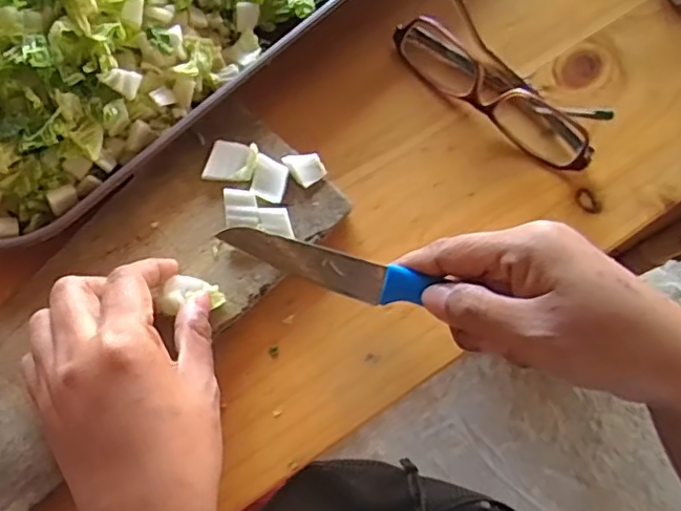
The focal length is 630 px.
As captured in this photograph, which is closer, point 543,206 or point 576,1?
point 543,206

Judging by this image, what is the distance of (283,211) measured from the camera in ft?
1.11

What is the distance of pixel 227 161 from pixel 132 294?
104 millimetres

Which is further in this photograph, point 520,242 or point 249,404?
point 249,404

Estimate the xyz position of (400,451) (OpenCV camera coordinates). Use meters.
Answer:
(0.091, 0.318, 1.041)

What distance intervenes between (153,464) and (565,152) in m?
0.29

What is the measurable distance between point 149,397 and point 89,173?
0.14 meters

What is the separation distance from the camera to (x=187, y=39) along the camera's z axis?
0.35m

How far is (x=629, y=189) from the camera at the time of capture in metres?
0.39

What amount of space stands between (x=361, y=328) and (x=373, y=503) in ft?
0.47

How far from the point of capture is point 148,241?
13.00 inches

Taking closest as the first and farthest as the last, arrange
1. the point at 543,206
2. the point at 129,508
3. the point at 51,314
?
the point at 129,508 → the point at 51,314 → the point at 543,206

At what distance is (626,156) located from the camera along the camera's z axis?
1.292ft

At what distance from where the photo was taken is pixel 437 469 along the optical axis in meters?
1.05

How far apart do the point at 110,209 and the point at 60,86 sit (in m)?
0.07

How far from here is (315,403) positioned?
1.079 feet

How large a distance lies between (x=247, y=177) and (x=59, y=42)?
120 millimetres

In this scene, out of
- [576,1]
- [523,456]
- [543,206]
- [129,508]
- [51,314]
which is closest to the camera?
[129,508]

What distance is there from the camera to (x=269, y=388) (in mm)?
326

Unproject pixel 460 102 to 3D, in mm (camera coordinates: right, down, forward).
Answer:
(69, -92, 389)

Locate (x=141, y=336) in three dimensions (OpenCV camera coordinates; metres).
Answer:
(-0.083, 0.033, 0.252)

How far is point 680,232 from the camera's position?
0.73 metres

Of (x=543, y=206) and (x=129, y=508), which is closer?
(x=129, y=508)
